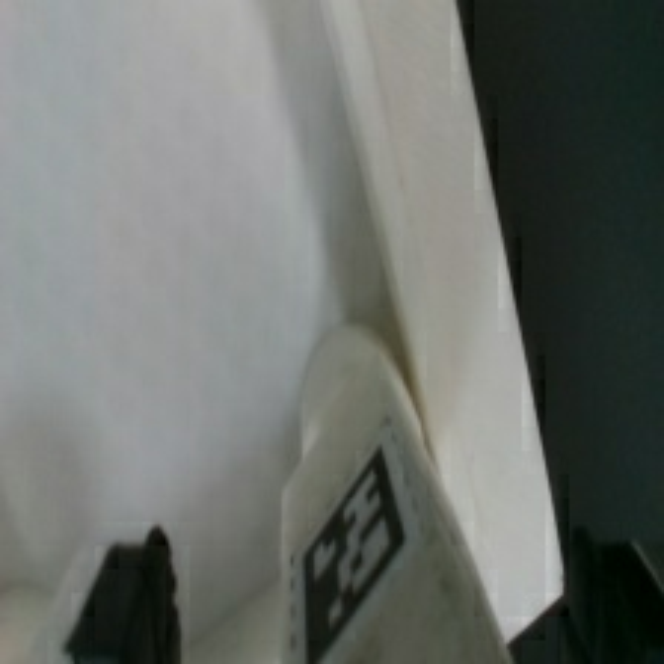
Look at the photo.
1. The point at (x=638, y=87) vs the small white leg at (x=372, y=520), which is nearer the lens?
The small white leg at (x=372, y=520)
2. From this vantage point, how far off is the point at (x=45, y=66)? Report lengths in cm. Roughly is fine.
Approx. 13 centimeters
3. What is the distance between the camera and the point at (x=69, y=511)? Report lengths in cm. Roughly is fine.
Approx. 14 centimeters
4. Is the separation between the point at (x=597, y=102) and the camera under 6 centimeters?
No
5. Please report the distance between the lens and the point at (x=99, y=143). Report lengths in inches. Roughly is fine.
Approx. 5 inches
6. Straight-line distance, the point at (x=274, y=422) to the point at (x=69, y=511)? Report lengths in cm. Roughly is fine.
Approx. 6 centimeters
